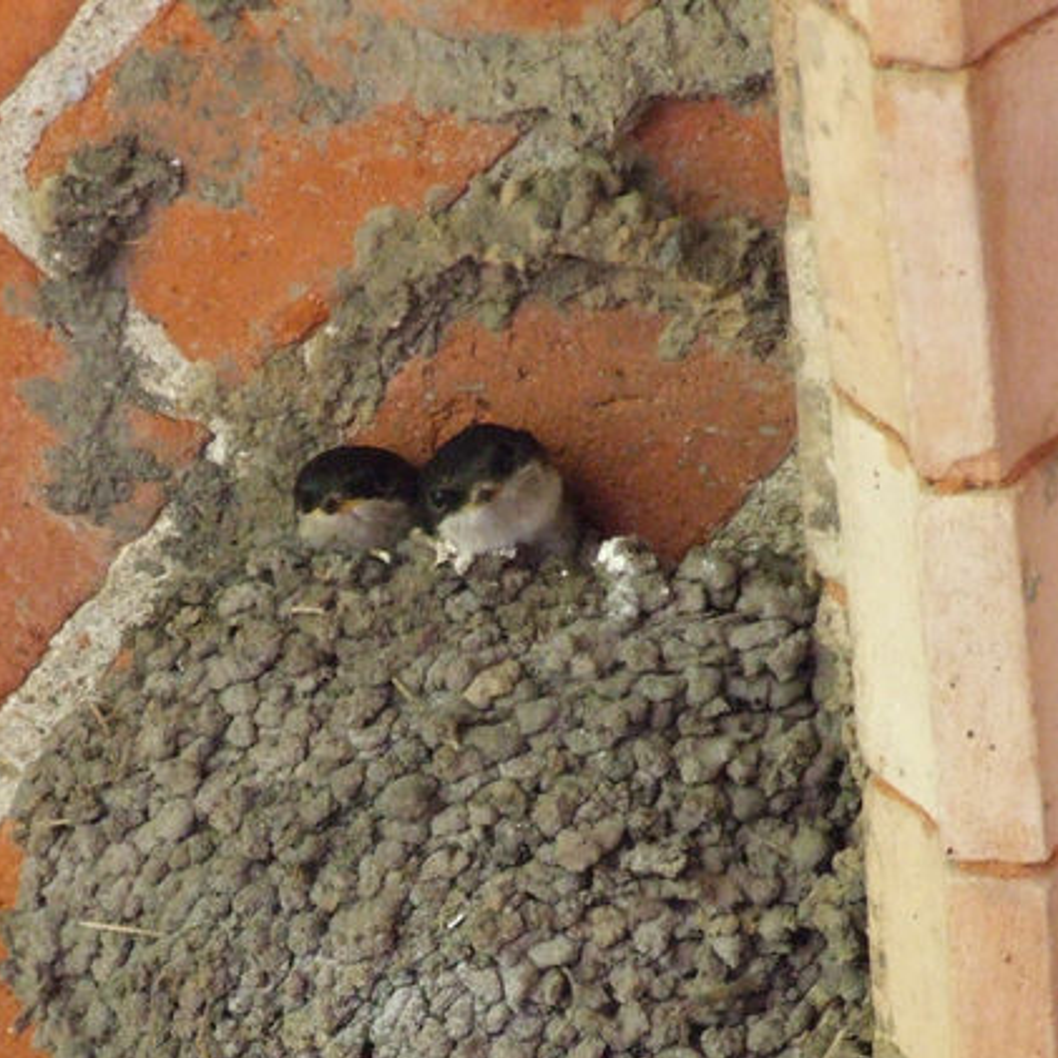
Question: What's the length of the vector from the young swallow at column 496, row 496 to the red brick at column 606, row 413?
[A] 0.043 meters [B] 0.029 meters
Answer: B

